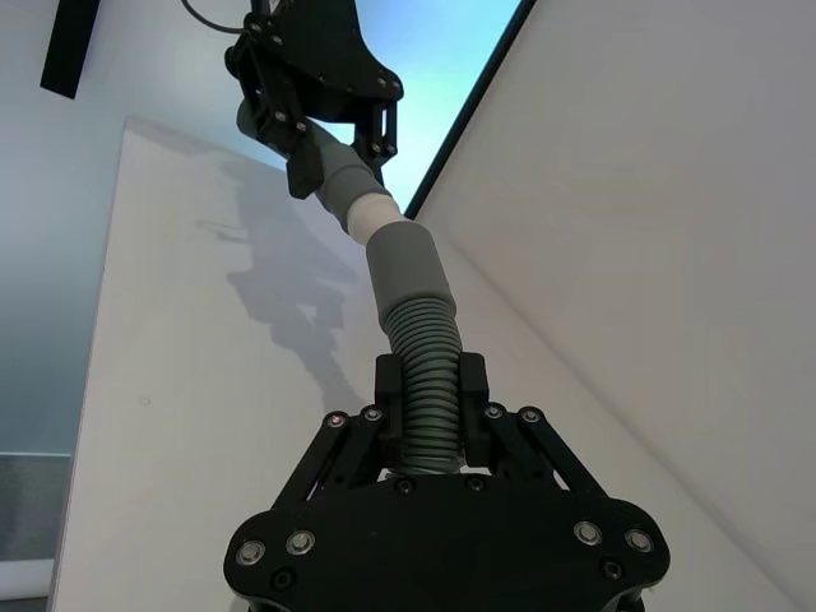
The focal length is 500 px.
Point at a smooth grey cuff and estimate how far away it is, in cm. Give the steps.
Pixel: (406, 270)
Opposite edges: (372, 278), (442, 264)
Apparent size = sqrt((442 - 372)^2 + (278 - 264)^2) = 71 px
Physical size ≈ 2.9 cm
Depth = focal length * physical size / apparent size = 500 * 2.9 / 71 = 20.4 cm
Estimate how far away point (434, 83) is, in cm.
102.9
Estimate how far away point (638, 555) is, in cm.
10.5
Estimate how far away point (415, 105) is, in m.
1.037
